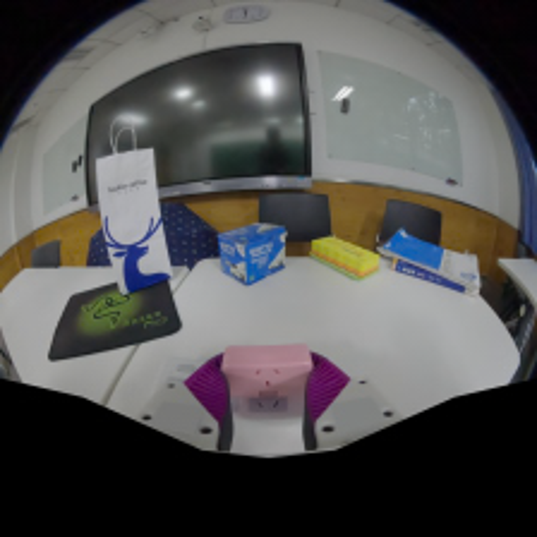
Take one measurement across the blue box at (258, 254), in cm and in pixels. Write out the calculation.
Real size ~ 13.0 cm
Edges: (221, 254), (284, 254)
Apparent size = 284 - 221 = 63 px
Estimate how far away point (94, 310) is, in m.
0.31
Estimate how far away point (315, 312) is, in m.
0.32
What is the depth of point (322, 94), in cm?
103.1
